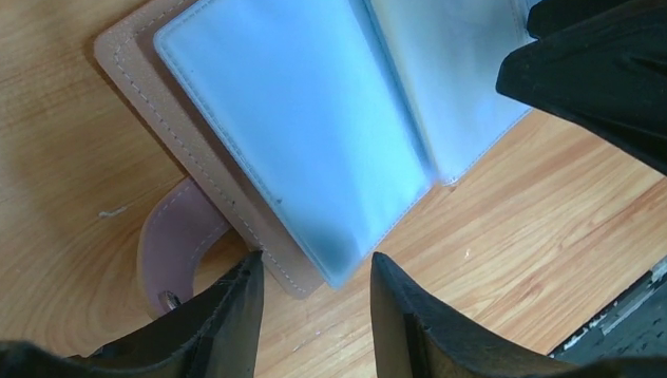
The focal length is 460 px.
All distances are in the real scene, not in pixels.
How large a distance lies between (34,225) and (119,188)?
23mm

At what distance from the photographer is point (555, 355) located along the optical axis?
0.28 m

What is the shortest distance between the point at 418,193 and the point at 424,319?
0.262 ft

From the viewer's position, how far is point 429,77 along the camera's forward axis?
0.15 metres

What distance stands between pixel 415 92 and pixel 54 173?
10.7cm

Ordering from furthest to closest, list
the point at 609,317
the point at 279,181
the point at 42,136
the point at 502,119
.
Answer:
1. the point at 609,317
2. the point at 502,119
3. the point at 279,181
4. the point at 42,136

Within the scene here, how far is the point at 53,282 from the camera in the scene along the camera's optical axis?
0.12 meters

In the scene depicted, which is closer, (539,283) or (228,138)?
(228,138)

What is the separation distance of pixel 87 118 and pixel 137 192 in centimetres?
2.3

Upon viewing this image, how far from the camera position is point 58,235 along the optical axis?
11.8cm

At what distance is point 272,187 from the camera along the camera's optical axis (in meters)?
0.13

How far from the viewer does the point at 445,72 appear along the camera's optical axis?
15.3 cm

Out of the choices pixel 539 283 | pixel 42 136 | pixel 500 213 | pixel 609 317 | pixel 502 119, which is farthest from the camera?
pixel 609 317

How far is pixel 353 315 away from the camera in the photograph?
0.593 feet

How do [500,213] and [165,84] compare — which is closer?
[165,84]

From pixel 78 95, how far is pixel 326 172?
7.0cm

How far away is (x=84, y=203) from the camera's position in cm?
11.9

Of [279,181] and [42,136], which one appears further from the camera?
[279,181]

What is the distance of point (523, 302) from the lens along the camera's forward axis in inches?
9.47

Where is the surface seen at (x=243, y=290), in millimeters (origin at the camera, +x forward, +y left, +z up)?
(106, 21, -24)

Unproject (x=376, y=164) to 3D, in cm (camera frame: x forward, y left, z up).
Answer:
(15.1, -1.4, 0.8)

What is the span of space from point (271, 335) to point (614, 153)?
0.653ft

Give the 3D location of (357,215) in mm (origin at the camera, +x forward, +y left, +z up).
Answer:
(149, -8, -9)
